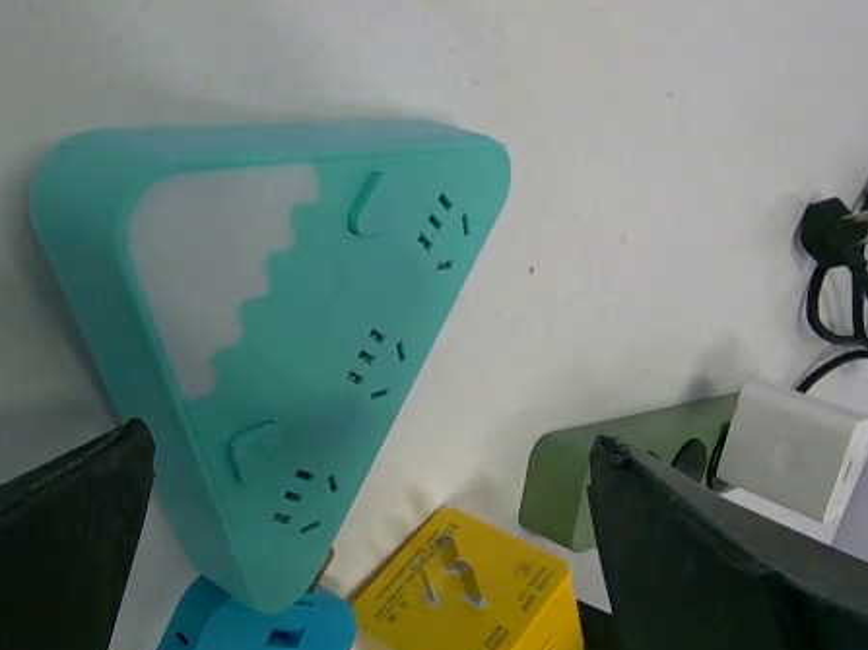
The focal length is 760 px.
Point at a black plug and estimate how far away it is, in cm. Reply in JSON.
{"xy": [835, 231], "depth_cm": 45.4}
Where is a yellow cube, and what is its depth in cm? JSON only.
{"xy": [468, 619], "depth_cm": 26.1}
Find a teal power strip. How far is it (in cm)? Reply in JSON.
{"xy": [261, 276], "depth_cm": 16.5}
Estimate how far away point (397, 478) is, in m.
0.28
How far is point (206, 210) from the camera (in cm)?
14.8
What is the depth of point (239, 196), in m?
0.15
